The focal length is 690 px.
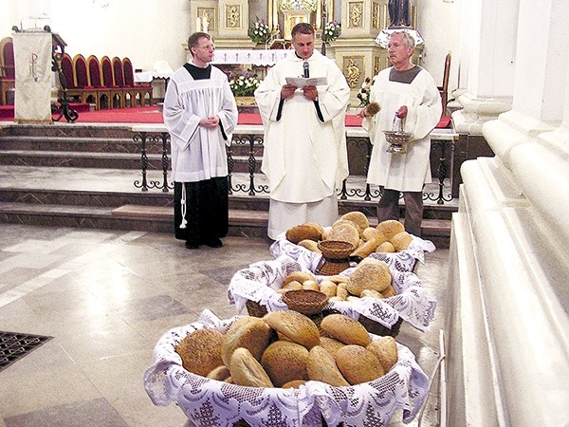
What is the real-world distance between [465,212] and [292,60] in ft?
11.8

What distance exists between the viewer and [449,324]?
228 cm

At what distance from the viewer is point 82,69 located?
522 inches

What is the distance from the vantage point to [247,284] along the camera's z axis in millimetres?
2727

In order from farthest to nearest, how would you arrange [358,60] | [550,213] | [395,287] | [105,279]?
1. [358,60]
2. [105,279]
3. [395,287]
4. [550,213]

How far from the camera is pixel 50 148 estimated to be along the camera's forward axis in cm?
980

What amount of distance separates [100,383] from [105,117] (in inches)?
343

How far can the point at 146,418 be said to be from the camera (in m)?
3.09

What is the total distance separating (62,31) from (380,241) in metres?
12.6

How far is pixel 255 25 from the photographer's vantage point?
14.5 meters

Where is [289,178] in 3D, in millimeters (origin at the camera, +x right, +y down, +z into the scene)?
(46, -303, 6008)

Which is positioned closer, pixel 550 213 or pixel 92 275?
pixel 550 213

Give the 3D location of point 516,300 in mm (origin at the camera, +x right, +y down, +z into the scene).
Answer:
(334, 125, 986)

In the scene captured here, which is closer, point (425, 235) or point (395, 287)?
point (395, 287)

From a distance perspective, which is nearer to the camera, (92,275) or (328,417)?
(328,417)

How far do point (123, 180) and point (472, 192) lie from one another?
22.3 feet

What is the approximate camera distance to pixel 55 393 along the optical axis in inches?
133

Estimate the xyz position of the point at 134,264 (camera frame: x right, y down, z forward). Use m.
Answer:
(-1.27, 0.43, 5.79)

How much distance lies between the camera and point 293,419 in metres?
1.67

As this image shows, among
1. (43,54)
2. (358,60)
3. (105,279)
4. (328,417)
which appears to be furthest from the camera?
(358,60)

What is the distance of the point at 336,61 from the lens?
523 inches

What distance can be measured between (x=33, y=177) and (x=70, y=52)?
6773mm

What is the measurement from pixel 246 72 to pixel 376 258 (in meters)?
10.1
